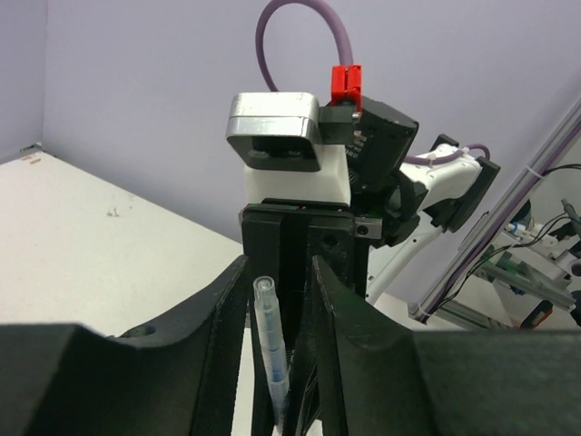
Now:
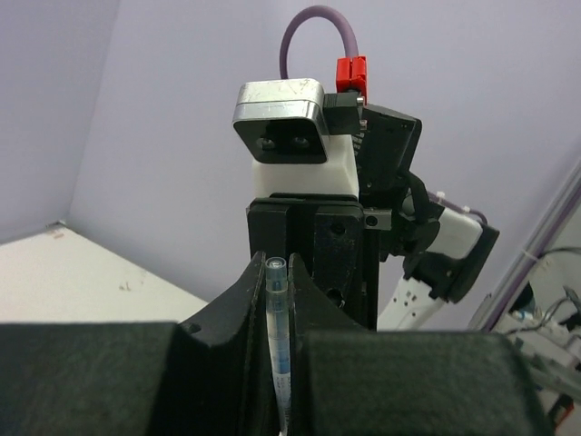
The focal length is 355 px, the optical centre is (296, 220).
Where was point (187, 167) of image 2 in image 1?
[164, 80]
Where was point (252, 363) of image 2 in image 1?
on the gripper
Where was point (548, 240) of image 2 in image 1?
[554, 158]
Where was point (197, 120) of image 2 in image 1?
[170, 22]
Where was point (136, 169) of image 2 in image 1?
[108, 83]
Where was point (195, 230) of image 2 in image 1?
[181, 150]
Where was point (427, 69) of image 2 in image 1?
out of view
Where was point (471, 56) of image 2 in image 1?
out of view
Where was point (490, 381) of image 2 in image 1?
on the gripper
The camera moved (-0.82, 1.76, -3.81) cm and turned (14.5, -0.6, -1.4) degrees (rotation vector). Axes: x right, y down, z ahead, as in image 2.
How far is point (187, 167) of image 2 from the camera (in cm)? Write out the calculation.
Match in image 1: (164, 80)
Lens distortion: small
With the camera's turn undone = (164, 80) rotated by (-14.5, 0.6, 1.4) degrees = (179, 174)
Parallax in x = 179 − 187 = -8 px, too small to triangulate
Depth by eye ≈ 84.9 cm
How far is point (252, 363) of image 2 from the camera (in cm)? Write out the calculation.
Match in image 1: it moves with the camera, so can't triangulate
Depth by eye ≈ 9.4 cm
